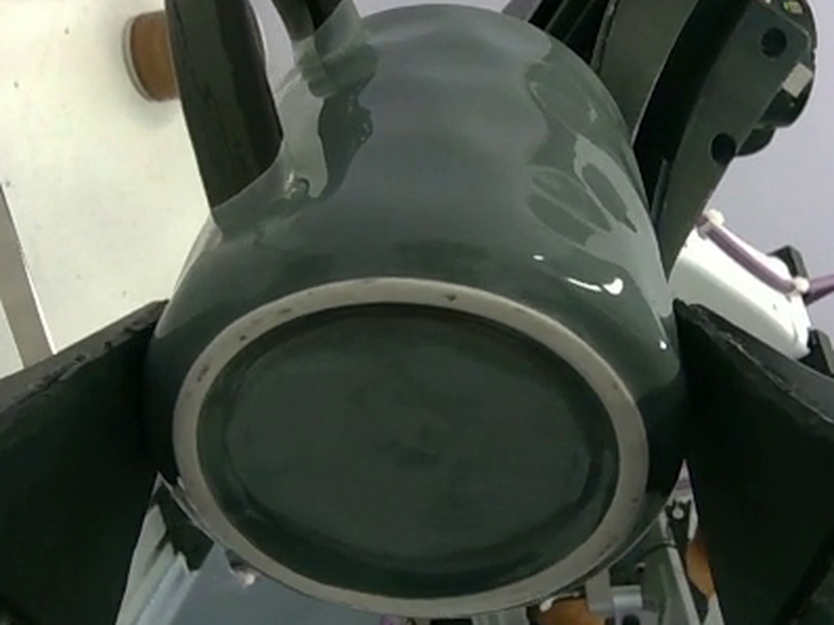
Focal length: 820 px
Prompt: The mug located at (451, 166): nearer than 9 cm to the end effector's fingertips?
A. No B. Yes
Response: B.

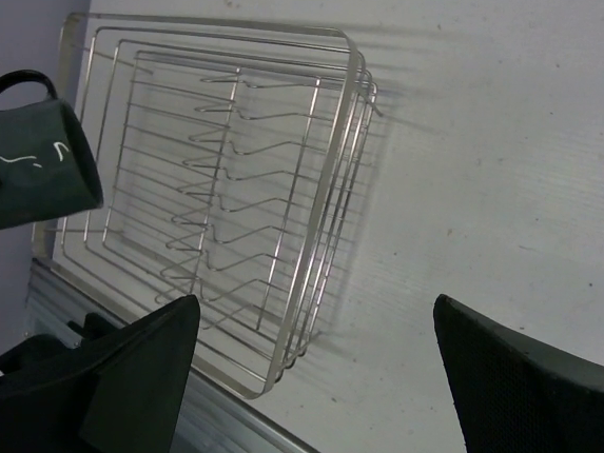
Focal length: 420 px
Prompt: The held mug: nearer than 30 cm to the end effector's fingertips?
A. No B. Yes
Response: B.

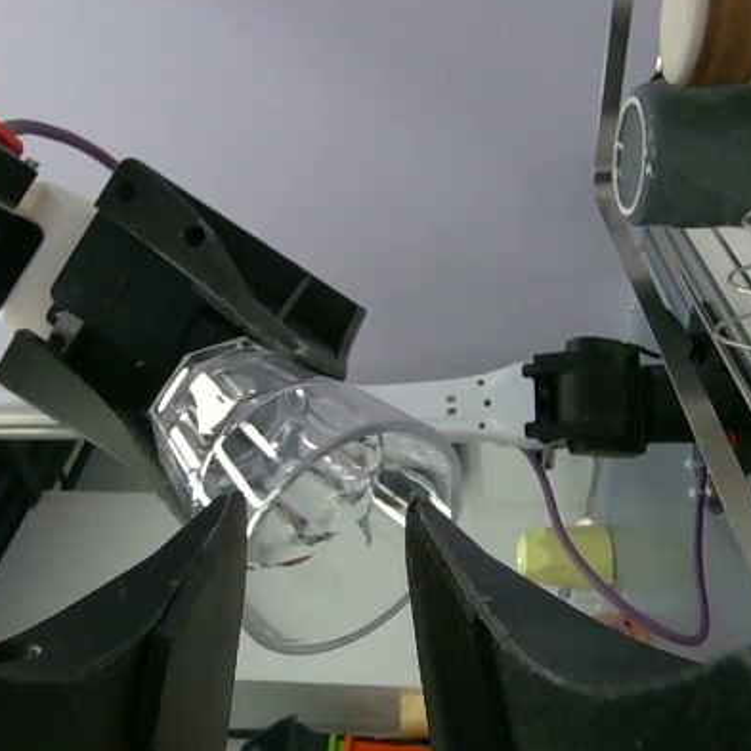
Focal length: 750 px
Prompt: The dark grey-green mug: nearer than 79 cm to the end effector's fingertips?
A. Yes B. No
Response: A.

